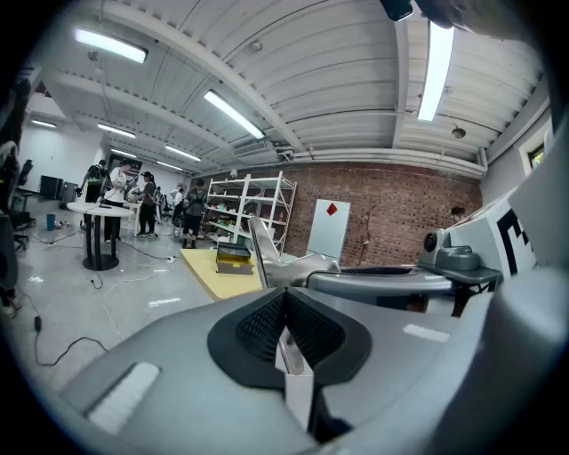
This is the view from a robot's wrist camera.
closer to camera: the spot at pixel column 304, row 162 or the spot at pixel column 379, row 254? the spot at pixel column 379, row 254
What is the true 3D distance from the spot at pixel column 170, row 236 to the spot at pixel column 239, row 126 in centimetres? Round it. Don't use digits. one thousand two hundred fifty-two centimetres
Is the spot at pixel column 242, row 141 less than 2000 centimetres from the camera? yes
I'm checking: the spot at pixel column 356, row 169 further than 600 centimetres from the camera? yes
